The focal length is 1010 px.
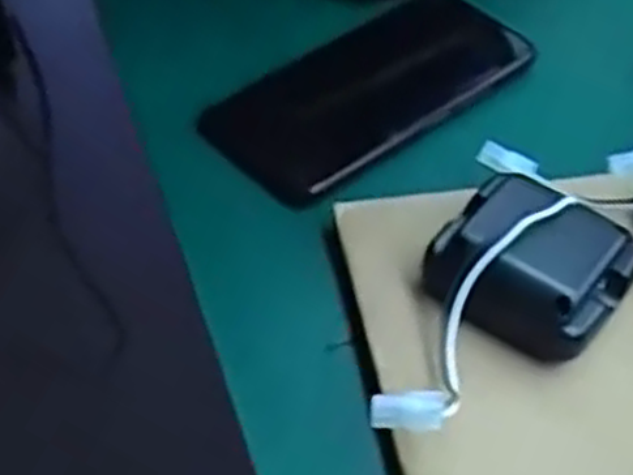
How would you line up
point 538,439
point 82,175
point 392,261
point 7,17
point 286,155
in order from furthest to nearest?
point 7,17
point 82,175
point 286,155
point 392,261
point 538,439

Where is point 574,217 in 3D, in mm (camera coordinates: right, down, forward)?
(100, -8, 391)

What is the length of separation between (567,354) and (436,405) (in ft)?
0.209

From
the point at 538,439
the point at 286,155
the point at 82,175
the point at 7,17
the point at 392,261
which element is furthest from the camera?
the point at 7,17

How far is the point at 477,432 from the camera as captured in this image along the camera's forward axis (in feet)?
1.171

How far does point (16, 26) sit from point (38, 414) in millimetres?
645

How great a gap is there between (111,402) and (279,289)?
86.3 cm

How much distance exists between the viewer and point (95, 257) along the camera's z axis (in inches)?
47.64

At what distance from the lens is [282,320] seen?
0.405 m

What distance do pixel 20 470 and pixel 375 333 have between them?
2.949ft

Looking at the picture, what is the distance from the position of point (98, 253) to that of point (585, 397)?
0.916 meters

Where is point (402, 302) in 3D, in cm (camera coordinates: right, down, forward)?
(3.4, 2.6, 40.3)

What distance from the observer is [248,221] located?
1.452ft

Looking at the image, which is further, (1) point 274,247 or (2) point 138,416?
(2) point 138,416

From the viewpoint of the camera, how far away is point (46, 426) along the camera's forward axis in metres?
1.196

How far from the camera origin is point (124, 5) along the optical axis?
1.935 feet

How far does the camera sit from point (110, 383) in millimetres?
1224

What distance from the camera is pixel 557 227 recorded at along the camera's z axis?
388 mm

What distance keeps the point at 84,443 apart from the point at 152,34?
2.485ft

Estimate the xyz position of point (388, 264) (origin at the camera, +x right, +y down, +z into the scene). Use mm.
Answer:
(30, 11, 416)

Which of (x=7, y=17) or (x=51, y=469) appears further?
(x=7, y=17)

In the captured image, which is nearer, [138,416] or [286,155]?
[286,155]

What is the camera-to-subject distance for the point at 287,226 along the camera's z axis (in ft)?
1.449
